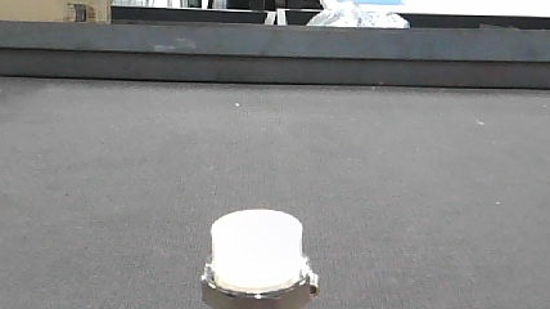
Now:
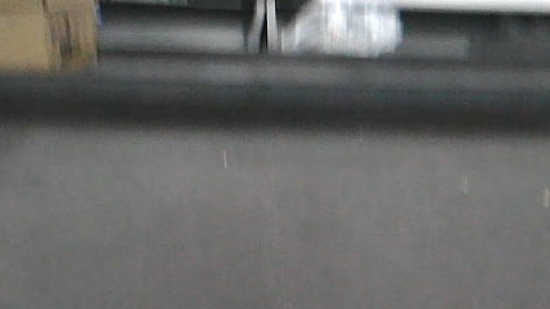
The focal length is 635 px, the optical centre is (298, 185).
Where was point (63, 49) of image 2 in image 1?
[77, 9]
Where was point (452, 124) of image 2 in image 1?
[466, 81]
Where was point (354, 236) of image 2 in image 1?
[369, 156]
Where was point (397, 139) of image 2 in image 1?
[411, 93]
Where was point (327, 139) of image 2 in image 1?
[339, 93]
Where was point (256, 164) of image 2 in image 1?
[269, 108]
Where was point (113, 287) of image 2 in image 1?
[124, 189]
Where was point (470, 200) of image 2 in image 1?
[488, 133]
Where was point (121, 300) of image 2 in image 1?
[132, 198]
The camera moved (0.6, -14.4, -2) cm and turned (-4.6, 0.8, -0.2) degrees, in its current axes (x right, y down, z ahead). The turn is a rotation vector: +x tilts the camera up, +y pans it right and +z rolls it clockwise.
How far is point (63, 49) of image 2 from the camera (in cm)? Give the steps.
Same point in image 1: (77, 9)
Lens distortion: small
Without the rotation = (77, 9) rotated by (4.6, -0.8, 0.2) degrees = (62, -49)
Disparity in y = -49 - 49 = -98 px
Pixels from centre = -49 - 185 = -234 px
Depth = (focal length · move down - pixels from centre · move ahead) / disparity = (635 · (-14.4) - (-234) · (-2)) / (-98) = (-9144 - 468) / (-98) = -9612 / (-98) = 98.1 cm
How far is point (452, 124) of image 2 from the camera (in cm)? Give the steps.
Same point in image 1: (466, 81)
Lens distortion: small
Without the rotation = (466, 81) rotated by (4.6, -0.8, 0.2) degrees = (460, 29)
Disparity in y = 29 - 124 = -95 px
Pixels from centre = 29 - 185 = -156 px
Depth = (focal length · move down - pixels from centre · move ahead) / disparity = (635 · (-14.4) - (-156) · (-2)) / (-95) = (-9144 - 312) / (-95) = -9456 / (-95) = 99.5 cm
